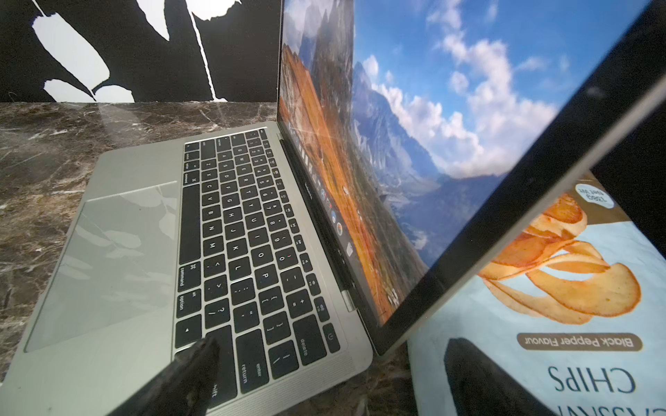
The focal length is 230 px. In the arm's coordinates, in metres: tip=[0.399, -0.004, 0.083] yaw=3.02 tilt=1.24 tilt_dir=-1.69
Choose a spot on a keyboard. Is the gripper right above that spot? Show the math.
Keyboard: pixel (248, 296)
Going straight down, the gripper lands at: (331, 383)
Error right in the picture ≈ -0.061 m
Error up in the picture ≈ 0.049 m
Picture right, in the arm's axes = (cos(yaw), sin(yaw)) = (cos(3.02), sin(3.02)) = (-0.993, 0.121)
Picture up, in the arm's axes = (-sin(yaw), cos(yaw)) = (-0.121, -0.993)
Move = error right × picture right + error up × picture up = -0.061 × (-0.993, 0.121) + 0.049 × (-0.121, -0.993) = (0.055, -0.056) m
Goal = tip + move = (0.399, -0.004) + (0.055, -0.056) = (0.454, -0.060) m
Length of the move = √(0.055² + (-0.056)²) = 0.078 m
Lined up (within 0.02 m)? 0.078 ≥ 0.02, so no
